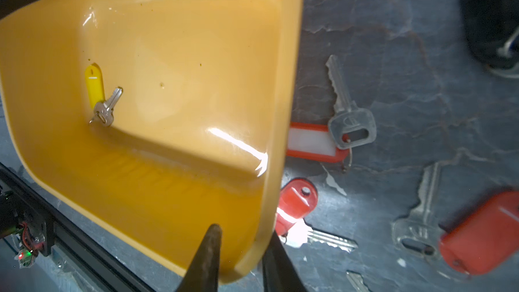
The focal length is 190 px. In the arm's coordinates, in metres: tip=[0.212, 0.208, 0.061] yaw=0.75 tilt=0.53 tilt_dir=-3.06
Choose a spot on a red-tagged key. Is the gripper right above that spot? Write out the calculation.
Red-tagged key: at (299, 194)
Going straight down, the gripper lands at: (273, 179)
Error right in the picture ≈ 0.019 m
Error up in the picture ≈ -0.006 m
Picture right, in the arm's axes = (cos(yaw), sin(yaw)) = (cos(0.75), sin(0.75)) = (0.732, 0.682)
Picture up, in the arm's axes = (-sin(yaw), cos(yaw)) = (-0.682, 0.732)
Move = error right × picture right + error up × picture up = 0.019 × (0.732, 0.682) + (-0.006) × (-0.682, 0.732) = (0.018, 0.009) m
New position = tip + move = (0.212, 0.208) + (0.018, 0.009) = (0.230, 0.217) m
Distance to move = √(0.018² + 0.009²) = 0.02012 m
Lined up (within 0.02 m)? 0.02012 ≥ 0.02, so no
